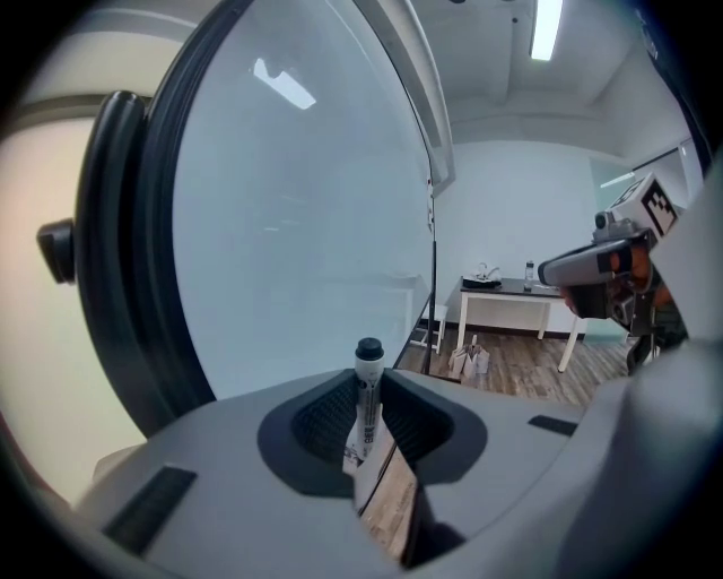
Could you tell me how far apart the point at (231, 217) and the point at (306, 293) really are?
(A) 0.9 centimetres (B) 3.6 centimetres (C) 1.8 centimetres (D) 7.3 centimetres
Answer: D
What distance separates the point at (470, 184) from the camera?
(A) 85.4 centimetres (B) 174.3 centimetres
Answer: B
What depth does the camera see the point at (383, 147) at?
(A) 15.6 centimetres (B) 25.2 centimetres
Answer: B
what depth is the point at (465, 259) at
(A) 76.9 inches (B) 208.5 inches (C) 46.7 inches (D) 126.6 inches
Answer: A
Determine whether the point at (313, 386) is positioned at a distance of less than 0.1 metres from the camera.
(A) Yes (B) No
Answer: A
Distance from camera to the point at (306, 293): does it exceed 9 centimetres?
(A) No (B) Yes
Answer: B
